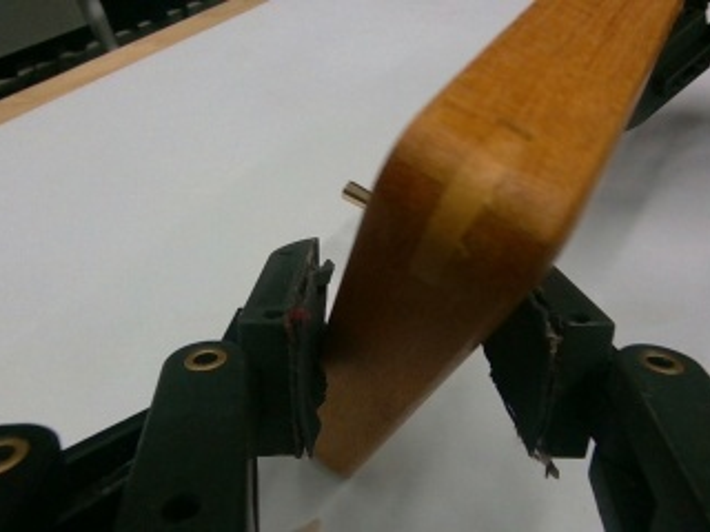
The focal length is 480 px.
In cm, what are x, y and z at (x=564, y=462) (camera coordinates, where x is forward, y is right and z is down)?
(14.4, 6.3, 5.9)

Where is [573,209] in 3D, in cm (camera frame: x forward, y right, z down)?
(5.7, 2.6, -0.7)

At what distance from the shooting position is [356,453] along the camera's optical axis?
11.8 centimetres

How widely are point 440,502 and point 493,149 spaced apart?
0.371ft

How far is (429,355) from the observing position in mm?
77

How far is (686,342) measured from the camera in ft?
0.549

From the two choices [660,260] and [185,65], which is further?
[185,65]

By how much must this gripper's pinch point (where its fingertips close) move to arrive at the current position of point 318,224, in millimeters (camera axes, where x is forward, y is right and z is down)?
(112, -28, -21)

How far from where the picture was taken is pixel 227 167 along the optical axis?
0.261 meters

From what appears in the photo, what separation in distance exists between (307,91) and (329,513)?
0.847 feet

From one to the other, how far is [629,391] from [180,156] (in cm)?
26.0

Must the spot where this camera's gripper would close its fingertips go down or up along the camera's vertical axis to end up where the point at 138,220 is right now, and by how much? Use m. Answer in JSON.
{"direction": "up", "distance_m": 0.024}

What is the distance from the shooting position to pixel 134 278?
0.683 feet

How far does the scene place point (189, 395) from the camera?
6.3 cm

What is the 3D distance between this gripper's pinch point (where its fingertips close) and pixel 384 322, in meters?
0.036

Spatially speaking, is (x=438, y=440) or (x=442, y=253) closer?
(x=442, y=253)

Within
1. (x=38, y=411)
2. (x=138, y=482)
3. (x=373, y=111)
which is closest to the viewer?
(x=138, y=482)

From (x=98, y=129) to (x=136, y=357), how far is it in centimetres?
18.6

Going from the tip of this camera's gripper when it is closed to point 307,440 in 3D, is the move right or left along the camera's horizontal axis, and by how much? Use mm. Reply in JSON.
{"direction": "left", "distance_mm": 19}

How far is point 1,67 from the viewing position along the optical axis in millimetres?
1336

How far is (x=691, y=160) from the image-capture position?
9.43 inches

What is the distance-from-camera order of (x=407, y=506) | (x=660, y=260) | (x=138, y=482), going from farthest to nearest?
1. (x=660, y=260)
2. (x=407, y=506)
3. (x=138, y=482)

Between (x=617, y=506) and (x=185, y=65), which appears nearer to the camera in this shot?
(x=617, y=506)

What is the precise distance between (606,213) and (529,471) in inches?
5.09

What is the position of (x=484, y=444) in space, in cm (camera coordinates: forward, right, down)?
(14.8, 4.0, 5.5)

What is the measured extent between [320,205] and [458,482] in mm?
140

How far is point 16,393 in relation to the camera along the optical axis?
0.564ft
